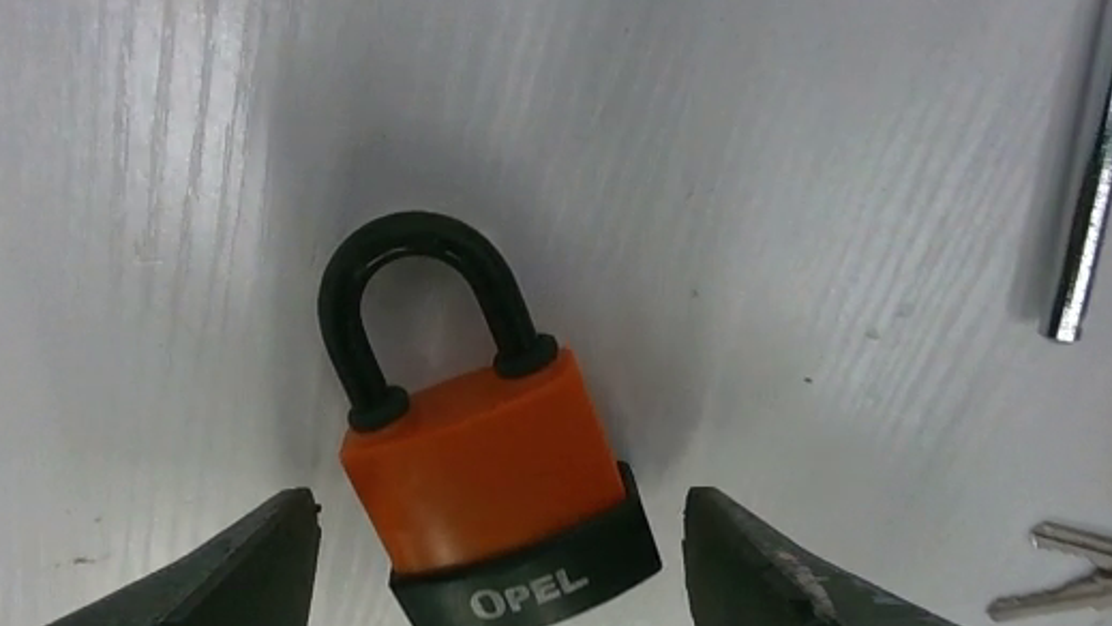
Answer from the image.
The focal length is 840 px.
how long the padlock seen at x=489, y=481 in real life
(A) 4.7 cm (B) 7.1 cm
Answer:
(B) 7.1 cm
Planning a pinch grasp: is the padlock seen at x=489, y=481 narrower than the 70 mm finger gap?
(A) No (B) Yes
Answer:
(B) Yes
